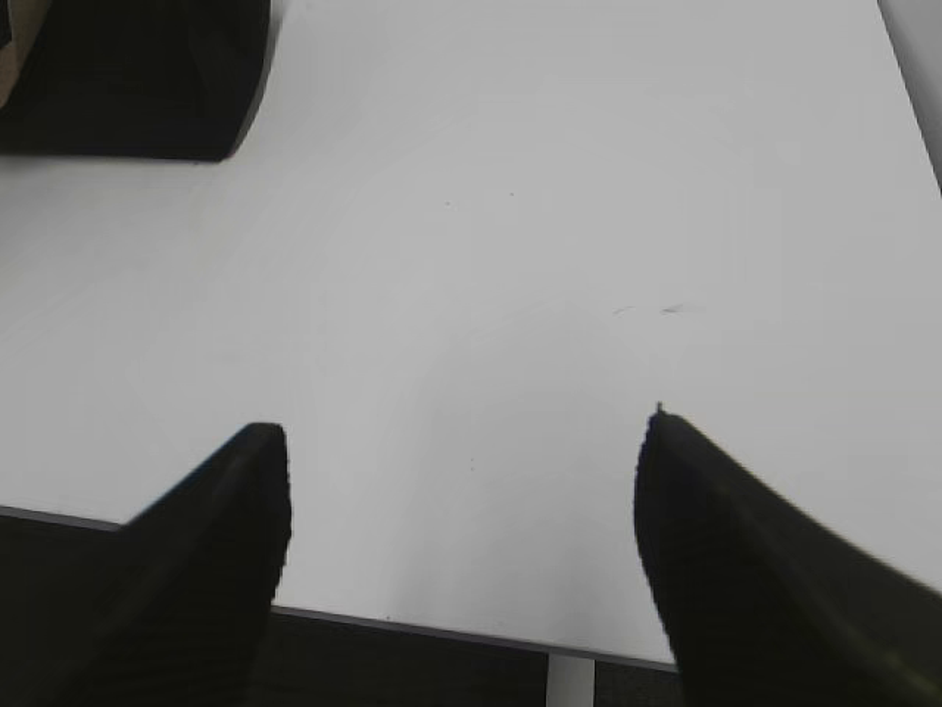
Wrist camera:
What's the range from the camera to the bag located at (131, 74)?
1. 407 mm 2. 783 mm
1. 407 mm
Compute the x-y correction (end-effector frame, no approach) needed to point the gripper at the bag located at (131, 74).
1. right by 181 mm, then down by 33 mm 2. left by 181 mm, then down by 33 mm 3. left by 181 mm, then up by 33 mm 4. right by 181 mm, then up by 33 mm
3. left by 181 mm, then up by 33 mm
